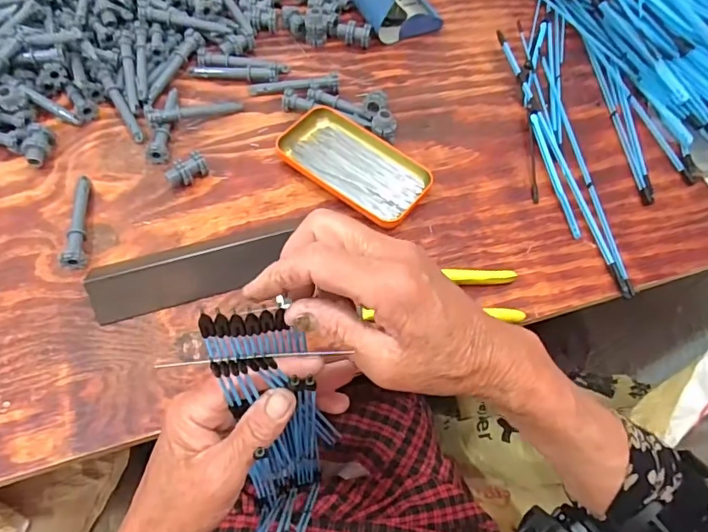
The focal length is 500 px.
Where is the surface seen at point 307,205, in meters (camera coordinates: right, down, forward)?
(-0.043, -0.057, 0.474)

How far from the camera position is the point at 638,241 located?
1.569 ft

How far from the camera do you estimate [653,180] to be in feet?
1.720

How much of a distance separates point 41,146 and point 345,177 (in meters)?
0.291

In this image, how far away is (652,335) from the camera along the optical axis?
974 mm

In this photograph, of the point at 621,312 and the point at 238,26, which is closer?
the point at 238,26

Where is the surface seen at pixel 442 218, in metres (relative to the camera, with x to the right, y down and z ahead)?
(0.084, -0.044, 0.477)

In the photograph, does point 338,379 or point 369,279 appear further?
point 338,379

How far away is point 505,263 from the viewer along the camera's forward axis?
45.8 centimetres

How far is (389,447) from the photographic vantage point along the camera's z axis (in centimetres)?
57.7

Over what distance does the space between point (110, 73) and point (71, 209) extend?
16.7 centimetres

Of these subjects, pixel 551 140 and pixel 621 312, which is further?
pixel 621 312

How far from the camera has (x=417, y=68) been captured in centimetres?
58.1

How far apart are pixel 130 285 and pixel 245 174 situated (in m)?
0.154

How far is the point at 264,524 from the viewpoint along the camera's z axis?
507 mm

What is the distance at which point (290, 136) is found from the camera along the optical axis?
19.71 inches

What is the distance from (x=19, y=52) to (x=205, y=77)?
0.178 m

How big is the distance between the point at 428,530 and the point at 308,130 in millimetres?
433

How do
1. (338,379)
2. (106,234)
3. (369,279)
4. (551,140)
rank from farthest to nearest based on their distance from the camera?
(551,140) → (106,234) → (338,379) → (369,279)

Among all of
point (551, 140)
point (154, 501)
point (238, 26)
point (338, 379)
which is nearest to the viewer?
point (154, 501)

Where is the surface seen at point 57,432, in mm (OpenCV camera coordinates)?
(-216, 121, 367)

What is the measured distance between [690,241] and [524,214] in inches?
6.33

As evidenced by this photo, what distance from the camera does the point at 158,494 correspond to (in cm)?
28.1
